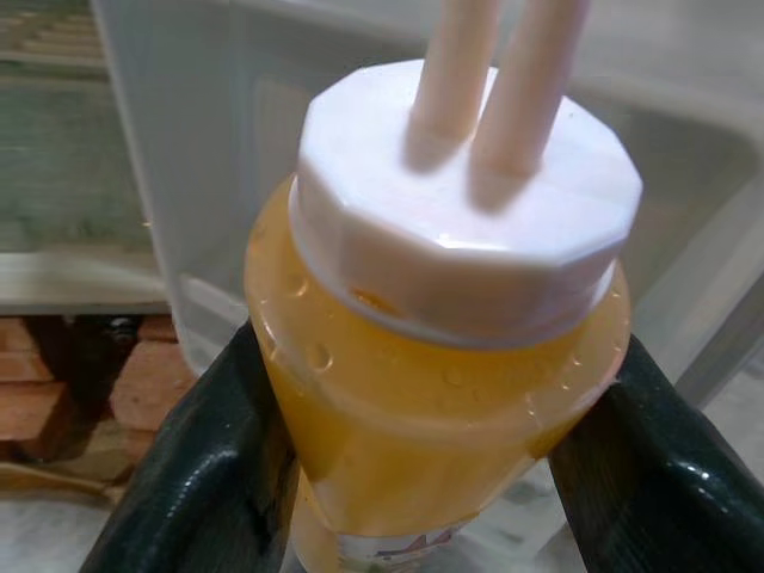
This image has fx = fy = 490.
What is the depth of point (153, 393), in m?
0.554
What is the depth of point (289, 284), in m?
0.061
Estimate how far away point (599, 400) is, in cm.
6.6
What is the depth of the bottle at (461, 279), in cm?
5.9
